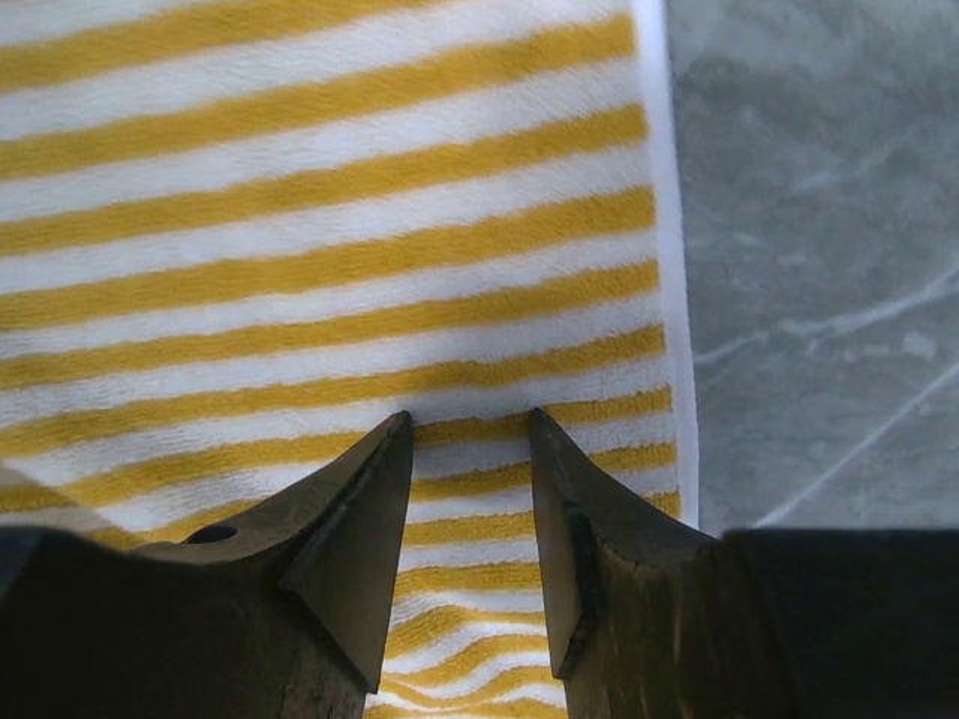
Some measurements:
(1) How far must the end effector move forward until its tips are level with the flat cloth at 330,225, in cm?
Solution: 2.2
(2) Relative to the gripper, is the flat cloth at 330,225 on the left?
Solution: yes
